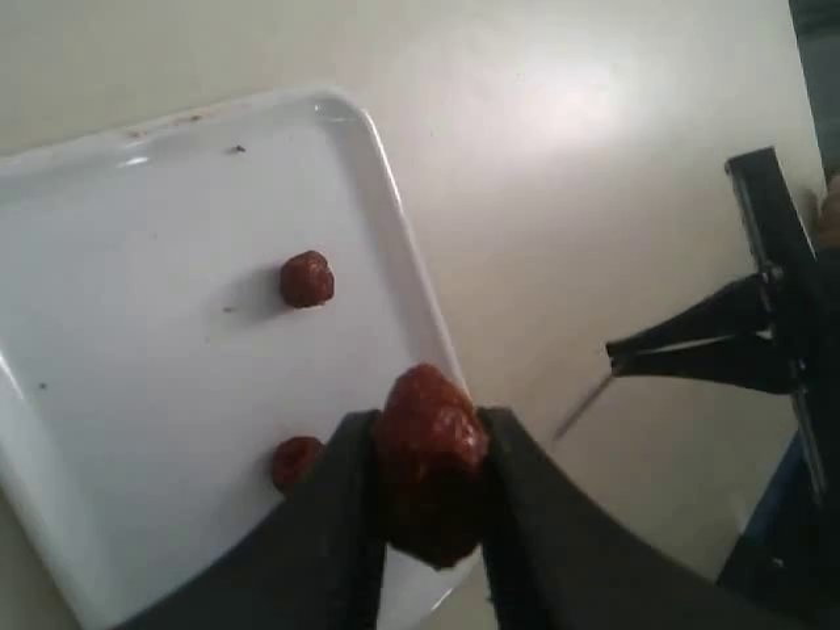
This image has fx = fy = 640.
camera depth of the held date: 4 inches
